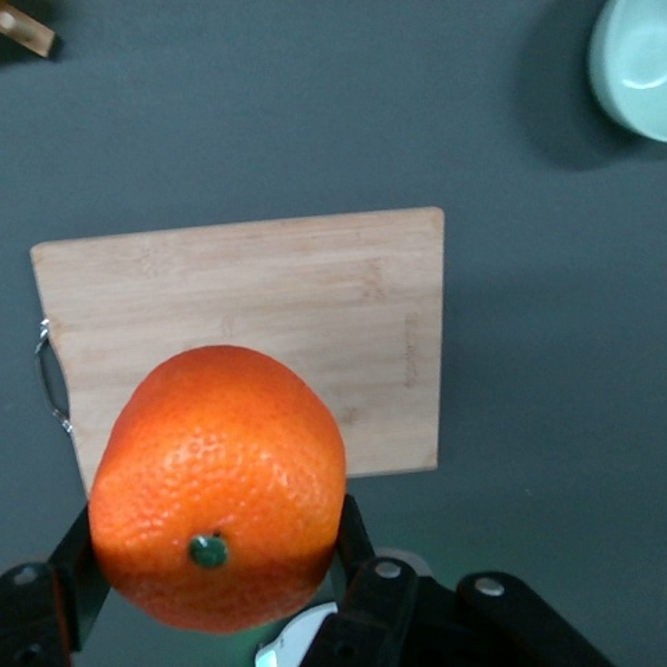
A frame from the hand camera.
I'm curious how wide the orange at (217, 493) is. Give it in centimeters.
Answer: 5.9 cm.
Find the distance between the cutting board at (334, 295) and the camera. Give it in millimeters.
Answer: 446 mm.
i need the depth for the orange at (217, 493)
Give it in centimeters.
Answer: 11.6 cm.
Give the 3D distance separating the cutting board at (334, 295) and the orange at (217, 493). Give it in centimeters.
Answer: 34.5 cm.
